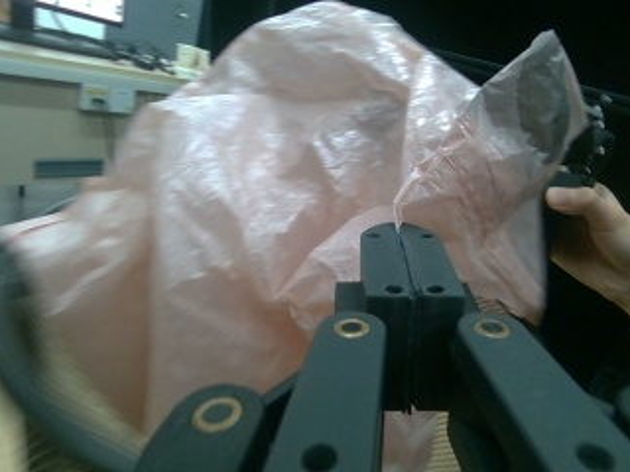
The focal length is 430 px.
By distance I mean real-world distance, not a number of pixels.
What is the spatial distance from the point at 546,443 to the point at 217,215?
0.397ft

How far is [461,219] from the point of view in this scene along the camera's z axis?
0.410 ft

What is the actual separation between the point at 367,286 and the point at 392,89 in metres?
0.114

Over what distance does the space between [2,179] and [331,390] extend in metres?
1.683

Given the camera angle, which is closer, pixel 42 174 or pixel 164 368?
pixel 164 368

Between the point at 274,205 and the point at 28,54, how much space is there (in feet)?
5.059

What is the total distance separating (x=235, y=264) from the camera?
0.137 meters

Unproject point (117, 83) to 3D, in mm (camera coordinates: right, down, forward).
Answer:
(-662, -515, 1500)

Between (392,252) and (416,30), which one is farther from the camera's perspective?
(416,30)

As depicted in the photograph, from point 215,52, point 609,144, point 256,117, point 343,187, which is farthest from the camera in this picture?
point 215,52

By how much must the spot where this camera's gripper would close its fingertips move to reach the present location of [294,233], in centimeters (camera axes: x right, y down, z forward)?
(-2.7, -0.8, 3.6)

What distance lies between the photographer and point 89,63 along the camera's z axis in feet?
4.765

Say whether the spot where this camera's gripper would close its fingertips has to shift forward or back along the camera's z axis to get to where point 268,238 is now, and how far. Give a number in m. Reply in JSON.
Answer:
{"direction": "forward", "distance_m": 0.030}

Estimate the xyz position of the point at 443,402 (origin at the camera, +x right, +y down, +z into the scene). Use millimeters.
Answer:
(26, 33, 82)

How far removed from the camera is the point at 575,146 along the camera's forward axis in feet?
1.008

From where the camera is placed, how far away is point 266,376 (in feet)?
0.417

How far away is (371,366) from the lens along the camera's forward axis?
62 millimetres

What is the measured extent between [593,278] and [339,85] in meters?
0.275

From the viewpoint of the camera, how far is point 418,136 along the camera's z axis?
0.146 metres

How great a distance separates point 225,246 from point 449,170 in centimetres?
7.4

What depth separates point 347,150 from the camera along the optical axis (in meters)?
0.166

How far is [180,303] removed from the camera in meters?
0.128

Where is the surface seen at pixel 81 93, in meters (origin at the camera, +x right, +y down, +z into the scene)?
(-0.746, -0.460, 1.441)

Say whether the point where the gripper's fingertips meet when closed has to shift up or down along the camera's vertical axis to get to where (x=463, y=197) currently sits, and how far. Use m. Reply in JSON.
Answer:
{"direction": "up", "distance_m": 0.019}

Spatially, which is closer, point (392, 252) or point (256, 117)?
point (392, 252)

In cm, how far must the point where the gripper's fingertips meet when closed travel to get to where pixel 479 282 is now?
3.9

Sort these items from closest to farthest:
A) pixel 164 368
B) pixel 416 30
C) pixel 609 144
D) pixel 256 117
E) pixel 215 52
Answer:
pixel 164 368 → pixel 256 117 → pixel 609 144 → pixel 416 30 → pixel 215 52
